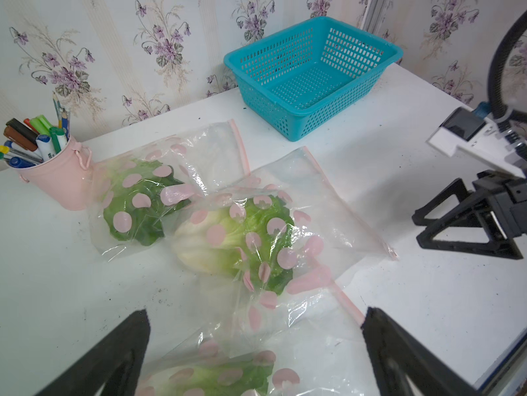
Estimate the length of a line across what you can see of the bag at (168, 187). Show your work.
Real size ≈ 29.0 cm
Edge pixels: (90, 217), (246, 158)
Size in the image = sqrt((246 - 90)^2 + (217 - 158)^2) = 167 px
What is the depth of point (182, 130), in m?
0.532
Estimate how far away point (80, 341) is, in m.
0.311
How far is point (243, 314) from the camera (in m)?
0.325
